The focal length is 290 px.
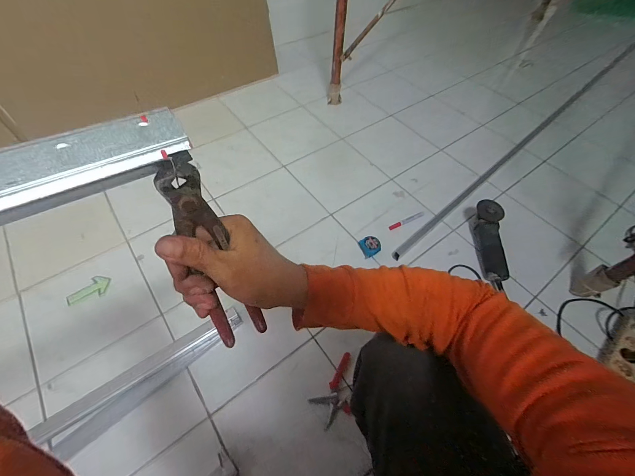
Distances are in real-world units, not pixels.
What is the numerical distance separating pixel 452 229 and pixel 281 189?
609 millimetres

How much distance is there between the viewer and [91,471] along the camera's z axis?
57.4 centimetres

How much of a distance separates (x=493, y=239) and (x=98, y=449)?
1112 millimetres

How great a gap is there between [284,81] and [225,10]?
14.78 inches

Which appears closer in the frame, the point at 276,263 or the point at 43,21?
the point at 276,263

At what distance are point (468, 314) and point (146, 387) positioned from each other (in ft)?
2.37

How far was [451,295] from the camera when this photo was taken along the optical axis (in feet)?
1.03

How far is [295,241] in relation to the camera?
3.087 ft

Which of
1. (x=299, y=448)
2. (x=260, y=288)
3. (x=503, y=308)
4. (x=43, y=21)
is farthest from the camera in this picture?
(x=43, y=21)

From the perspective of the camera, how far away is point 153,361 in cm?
69.2

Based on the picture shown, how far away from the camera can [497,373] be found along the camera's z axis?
0.25 metres

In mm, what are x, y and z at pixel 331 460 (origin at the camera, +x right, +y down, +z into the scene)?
(30, 475, 609)

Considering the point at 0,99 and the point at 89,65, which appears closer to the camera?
the point at 0,99

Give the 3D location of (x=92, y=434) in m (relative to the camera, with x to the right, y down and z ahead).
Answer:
(-0.476, 0.416, 0.605)

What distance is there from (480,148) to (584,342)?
2.465ft

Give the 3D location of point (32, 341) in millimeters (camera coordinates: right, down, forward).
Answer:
(-745, 270, 746)

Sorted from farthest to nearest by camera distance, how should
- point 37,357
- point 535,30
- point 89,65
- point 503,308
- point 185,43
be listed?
point 535,30 → point 185,43 → point 89,65 → point 37,357 → point 503,308

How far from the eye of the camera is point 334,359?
0.73 meters

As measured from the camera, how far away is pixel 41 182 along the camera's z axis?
17.5cm

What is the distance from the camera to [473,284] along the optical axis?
0.32 meters

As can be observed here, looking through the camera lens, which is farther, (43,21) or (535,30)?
(535,30)

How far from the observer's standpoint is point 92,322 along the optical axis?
0.79m

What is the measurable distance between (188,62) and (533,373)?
62.55 inches
